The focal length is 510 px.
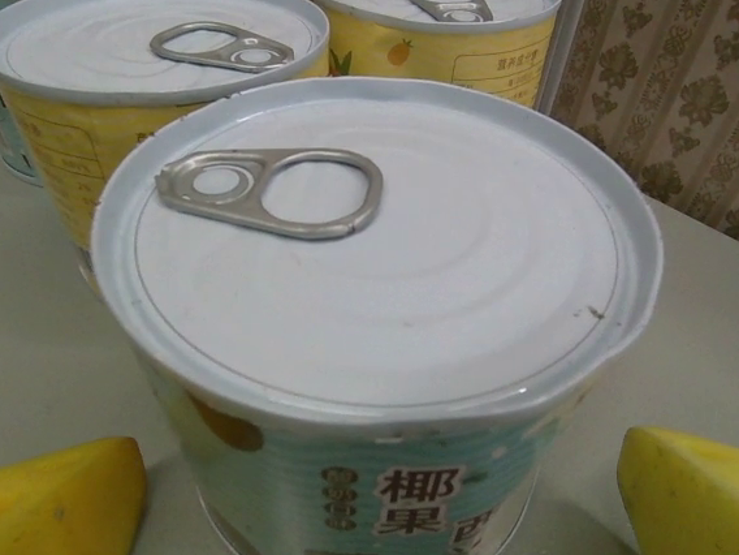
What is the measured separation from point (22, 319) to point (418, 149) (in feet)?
0.37

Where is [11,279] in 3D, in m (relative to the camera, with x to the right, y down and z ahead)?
(-0.098, 0.001, 0.138)

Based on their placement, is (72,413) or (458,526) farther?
(72,413)

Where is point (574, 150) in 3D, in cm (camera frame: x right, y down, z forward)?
(3.4, -2.1, 8.3)

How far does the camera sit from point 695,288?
0.15m

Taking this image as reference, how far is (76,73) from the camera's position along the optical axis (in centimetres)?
9.9

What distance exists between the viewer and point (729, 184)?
0.73 metres

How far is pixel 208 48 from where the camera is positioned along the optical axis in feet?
0.37

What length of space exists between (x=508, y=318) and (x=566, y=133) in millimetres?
46

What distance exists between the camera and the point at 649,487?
0.09 metres

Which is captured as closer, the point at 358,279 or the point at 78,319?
the point at 358,279

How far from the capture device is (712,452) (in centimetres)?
7.9

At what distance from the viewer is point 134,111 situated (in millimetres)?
92

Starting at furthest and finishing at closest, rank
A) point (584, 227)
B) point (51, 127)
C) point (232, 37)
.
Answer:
point (232, 37) → point (51, 127) → point (584, 227)

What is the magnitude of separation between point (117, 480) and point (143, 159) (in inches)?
2.13

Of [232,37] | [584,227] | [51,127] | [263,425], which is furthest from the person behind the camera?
[232,37]

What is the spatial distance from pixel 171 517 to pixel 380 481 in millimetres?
64

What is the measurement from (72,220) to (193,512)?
0.07m

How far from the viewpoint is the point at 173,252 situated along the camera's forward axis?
6.1cm

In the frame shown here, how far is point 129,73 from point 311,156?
0.165 ft

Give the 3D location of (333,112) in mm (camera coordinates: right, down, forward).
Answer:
(-6, -29, 90)

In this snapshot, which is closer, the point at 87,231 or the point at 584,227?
the point at 584,227

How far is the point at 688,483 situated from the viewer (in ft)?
0.24
